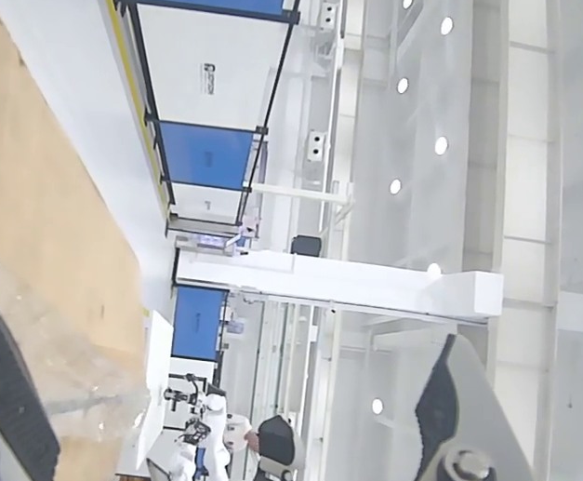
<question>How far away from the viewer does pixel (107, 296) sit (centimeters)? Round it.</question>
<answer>27 centimeters</answer>
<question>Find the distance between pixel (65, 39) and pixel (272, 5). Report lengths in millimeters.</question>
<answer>1255 millimeters</answer>
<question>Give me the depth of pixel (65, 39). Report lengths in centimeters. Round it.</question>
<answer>214 centimeters</answer>
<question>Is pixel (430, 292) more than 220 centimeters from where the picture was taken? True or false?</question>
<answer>true</answer>
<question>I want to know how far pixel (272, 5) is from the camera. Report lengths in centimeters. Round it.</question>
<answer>285 centimeters</answer>
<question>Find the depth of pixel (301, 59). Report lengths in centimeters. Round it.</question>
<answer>679 centimeters</answer>
